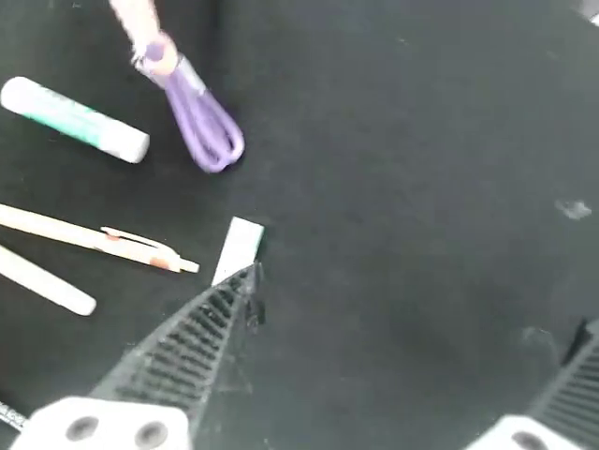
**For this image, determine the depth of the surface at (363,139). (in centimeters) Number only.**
31

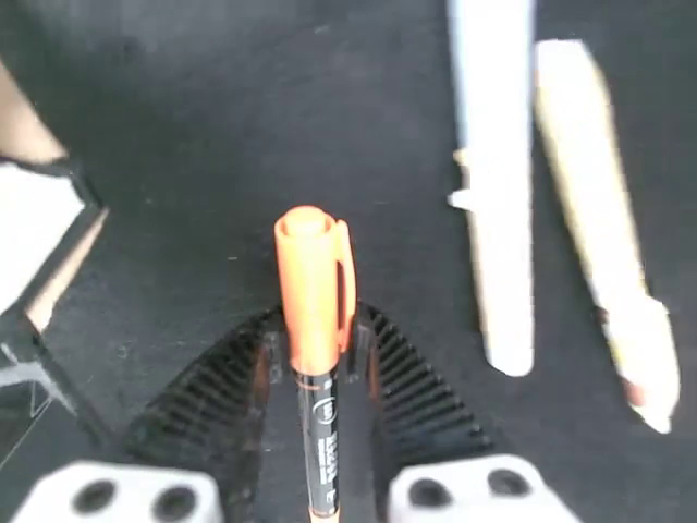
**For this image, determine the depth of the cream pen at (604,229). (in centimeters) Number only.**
14

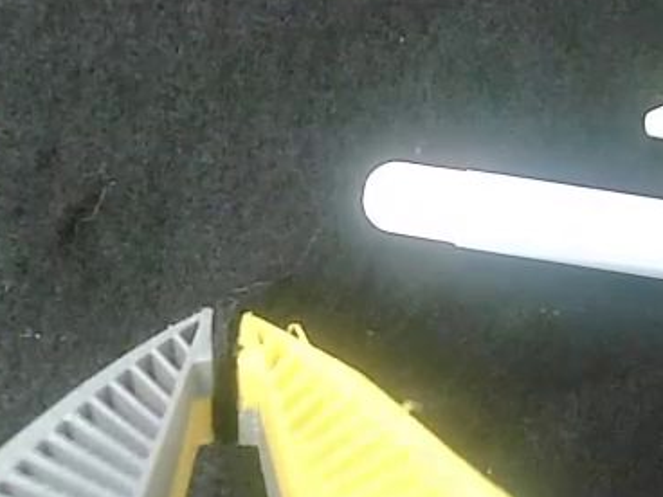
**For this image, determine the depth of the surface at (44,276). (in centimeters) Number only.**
14

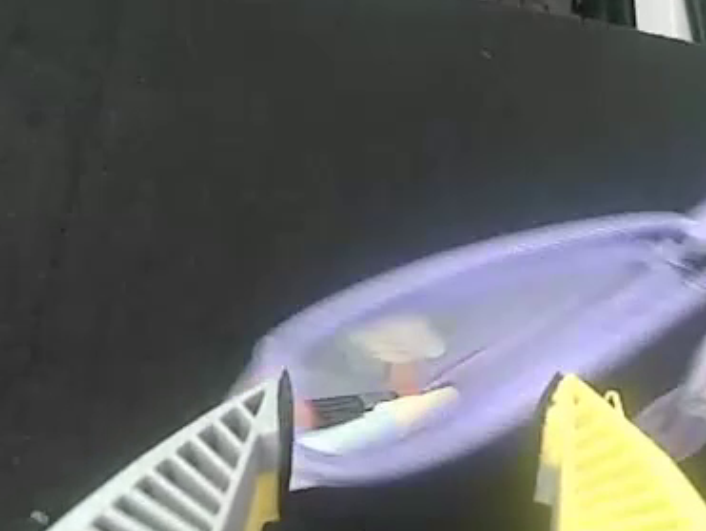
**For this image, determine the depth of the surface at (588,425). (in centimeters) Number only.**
12

